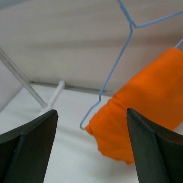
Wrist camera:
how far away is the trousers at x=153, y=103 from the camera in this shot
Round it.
approximately 33 cm

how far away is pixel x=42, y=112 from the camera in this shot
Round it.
approximately 76 cm

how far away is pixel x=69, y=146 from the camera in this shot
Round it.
approximately 60 cm

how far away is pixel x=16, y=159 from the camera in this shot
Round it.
approximately 8 cm

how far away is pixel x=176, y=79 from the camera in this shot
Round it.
approximately 33 cm

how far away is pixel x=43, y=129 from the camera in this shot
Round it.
approximately 11 cm

